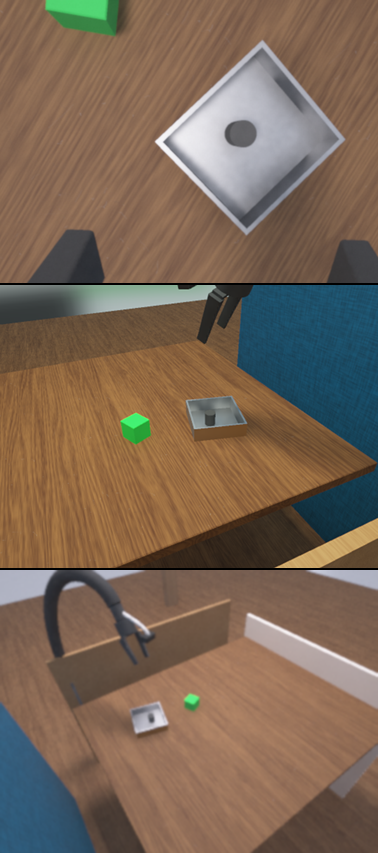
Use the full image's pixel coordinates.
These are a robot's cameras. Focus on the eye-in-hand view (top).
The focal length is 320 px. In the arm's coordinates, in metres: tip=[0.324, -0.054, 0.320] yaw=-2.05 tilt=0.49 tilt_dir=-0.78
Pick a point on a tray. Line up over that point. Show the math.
Tray: pixel (274, 149)
Spot straight below the gripper: (183, 169)
Offset right in the picture: about 0.111 m
Offset up in the picture: about 0.022 m
Picture right, in the arm's axes = (cos(yaw), sin(yaw)) = (cos(-2.05), sin(-2.05)) = (-0.461, -0.887)
Picture up, in the arm's axes = (-sin(yaw), cos(yaw)) = (0.887, -0.461)
Move = offset right * picture right + offset up * picture up = 0.111 * (-0.461, -0.887) + 0.022 * (0.887, -0.461) = (-0.032, -0.109) m
Target = tip + move = (0.324, -0.054) + (-0.032, -0.109) = (0.292, -0.163) m
Length of the move = sqrt((-0.032)^2 + (-0.109)^2) = 0.114 m
Lined up before the move (within 0.02 m)? 0.114 >= 0.02, so no
